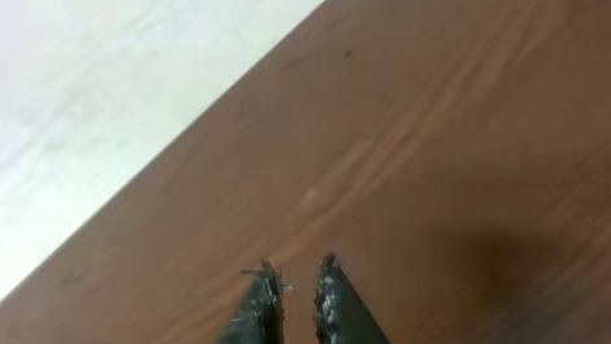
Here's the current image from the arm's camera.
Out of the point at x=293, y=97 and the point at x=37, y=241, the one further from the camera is the point at x=37, y=241.
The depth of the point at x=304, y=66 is 52.1cm.
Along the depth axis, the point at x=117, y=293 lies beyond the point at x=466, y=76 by 10.6cm.
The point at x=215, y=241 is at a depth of 40.9cm.
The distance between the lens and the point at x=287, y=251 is 34.5cm.
